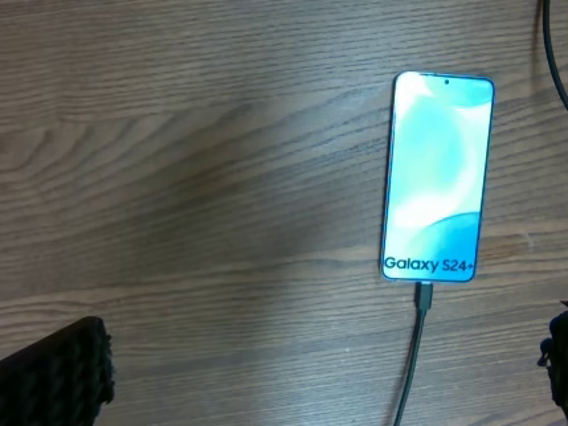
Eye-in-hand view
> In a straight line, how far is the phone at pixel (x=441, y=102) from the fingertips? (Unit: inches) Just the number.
10.3
